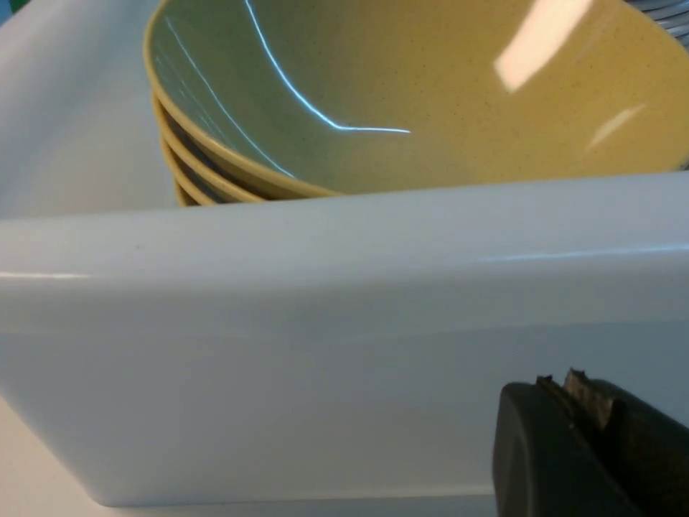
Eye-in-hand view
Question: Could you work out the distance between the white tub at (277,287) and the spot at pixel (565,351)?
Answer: My estimate is 0.089 m.

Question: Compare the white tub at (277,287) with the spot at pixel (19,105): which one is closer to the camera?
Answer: The white tub at (277,287) is the nearer one.

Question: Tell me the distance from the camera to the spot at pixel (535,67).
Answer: I'd estimate 0.328 m.

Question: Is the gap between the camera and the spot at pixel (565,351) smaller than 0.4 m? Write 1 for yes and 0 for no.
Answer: 1

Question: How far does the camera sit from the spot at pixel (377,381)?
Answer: Maybe 0.191 m.

